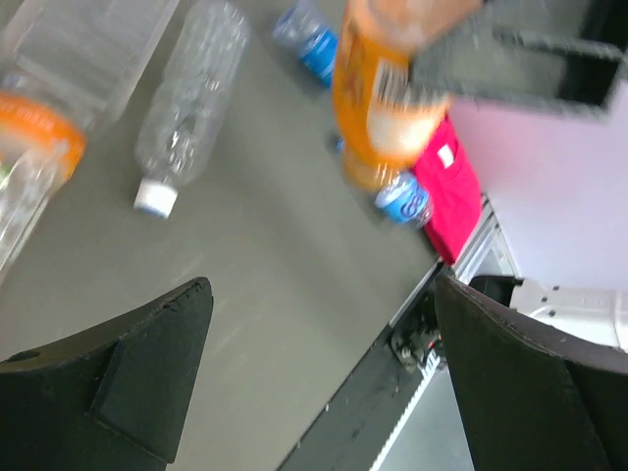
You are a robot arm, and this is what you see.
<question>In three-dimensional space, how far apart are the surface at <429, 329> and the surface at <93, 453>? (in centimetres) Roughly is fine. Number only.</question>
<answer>56</answer>
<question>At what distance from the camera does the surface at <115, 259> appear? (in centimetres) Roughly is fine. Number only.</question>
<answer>33</answer>
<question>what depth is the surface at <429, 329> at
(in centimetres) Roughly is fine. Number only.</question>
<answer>58</answer>
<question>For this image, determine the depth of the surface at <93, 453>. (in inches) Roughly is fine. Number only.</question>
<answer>3</answer>
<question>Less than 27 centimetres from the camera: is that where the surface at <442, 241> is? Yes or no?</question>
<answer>No</answer>
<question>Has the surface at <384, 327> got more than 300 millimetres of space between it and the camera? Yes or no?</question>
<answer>Yes</answer>
